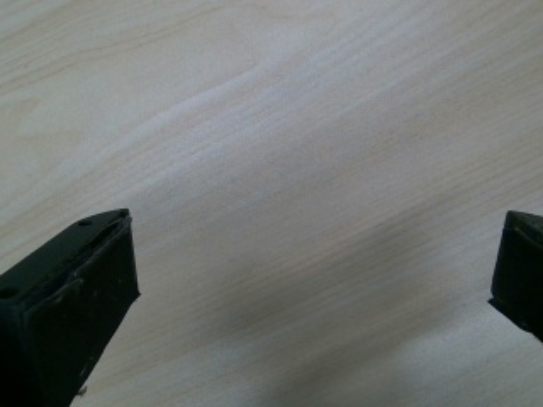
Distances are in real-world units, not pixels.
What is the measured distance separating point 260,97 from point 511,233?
9.1 cm

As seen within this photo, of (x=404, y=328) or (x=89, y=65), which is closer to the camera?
(x=404, y=328)

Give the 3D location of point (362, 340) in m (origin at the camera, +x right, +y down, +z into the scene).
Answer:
(0.030, 0.045, 0.121)

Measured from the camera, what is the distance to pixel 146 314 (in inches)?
5.13

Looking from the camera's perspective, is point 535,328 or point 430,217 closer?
point 535,328

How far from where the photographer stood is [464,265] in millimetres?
119

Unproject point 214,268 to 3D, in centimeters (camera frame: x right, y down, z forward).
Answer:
(-2.0, 2.3, 12.9)

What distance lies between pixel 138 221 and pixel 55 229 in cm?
3.3

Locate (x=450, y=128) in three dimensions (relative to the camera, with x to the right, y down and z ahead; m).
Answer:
(0.062, -0.026, 0.125)

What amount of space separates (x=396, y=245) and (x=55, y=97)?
14.0 centimetres

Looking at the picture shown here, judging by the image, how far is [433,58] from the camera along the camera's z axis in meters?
0.128

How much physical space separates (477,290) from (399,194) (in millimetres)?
40

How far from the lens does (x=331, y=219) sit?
0.126 metres

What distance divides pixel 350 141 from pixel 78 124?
0.103m

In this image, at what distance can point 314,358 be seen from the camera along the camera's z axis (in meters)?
0.122

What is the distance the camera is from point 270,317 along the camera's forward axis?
4.92 inches

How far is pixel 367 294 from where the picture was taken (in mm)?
122

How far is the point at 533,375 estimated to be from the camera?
0.370 ft

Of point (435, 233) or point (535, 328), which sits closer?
point (535, 328)

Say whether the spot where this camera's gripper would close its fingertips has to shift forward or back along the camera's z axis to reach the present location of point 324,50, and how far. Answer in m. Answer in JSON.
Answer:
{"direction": "forward", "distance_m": 0.020}

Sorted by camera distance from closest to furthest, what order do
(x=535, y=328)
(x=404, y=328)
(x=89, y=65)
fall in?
(x=535, y=328), (x=404, y=328), (x=89, y=65)

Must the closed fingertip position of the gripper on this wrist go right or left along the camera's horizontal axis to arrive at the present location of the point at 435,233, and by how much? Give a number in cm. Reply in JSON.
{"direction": "right", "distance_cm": 4.2}

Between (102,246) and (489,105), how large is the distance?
127 mm

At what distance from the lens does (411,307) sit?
120 millimetres

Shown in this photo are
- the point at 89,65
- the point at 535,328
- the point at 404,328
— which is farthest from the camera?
the point at 89,65

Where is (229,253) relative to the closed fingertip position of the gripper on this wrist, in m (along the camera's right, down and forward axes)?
(-0.027, 0.010, 0.016)

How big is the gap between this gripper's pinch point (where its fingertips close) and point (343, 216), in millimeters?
18
